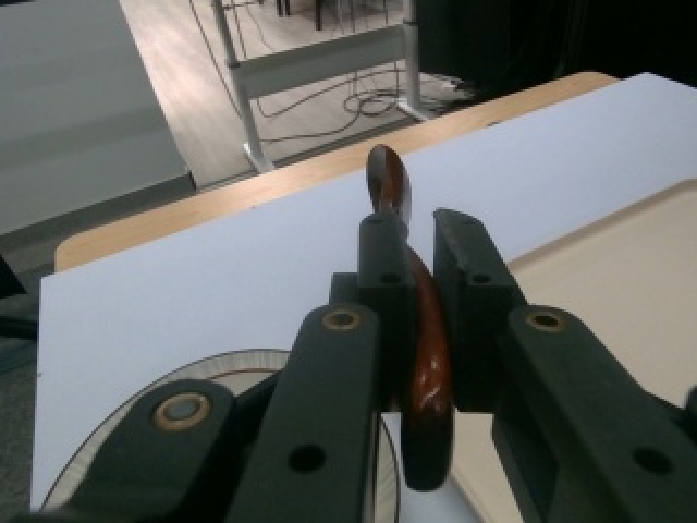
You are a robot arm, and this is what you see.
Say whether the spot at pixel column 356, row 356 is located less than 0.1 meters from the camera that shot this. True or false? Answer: True.
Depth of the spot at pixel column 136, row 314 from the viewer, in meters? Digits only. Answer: 0.398
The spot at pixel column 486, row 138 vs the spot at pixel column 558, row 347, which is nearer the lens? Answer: spot at pixel column 558, row 347
